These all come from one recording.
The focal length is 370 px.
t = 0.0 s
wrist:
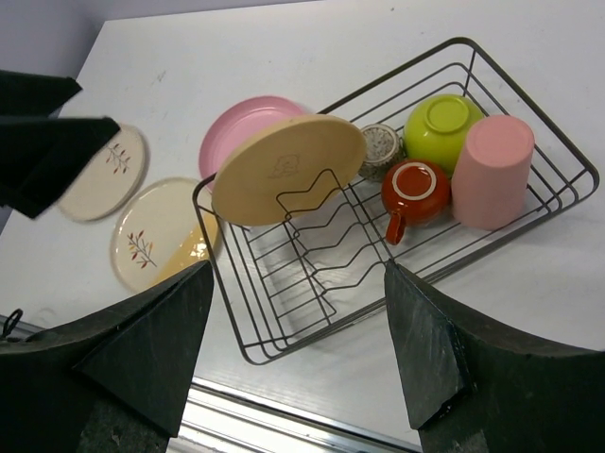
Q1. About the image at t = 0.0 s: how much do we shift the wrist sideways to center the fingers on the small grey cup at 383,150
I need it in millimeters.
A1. 99 mm right.

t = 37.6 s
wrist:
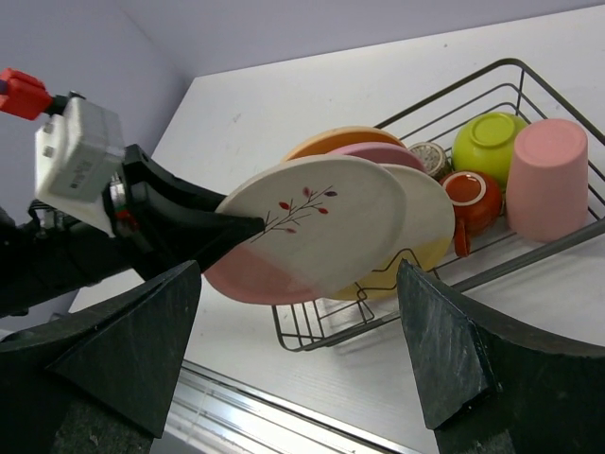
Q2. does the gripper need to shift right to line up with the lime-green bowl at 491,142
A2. Yes.

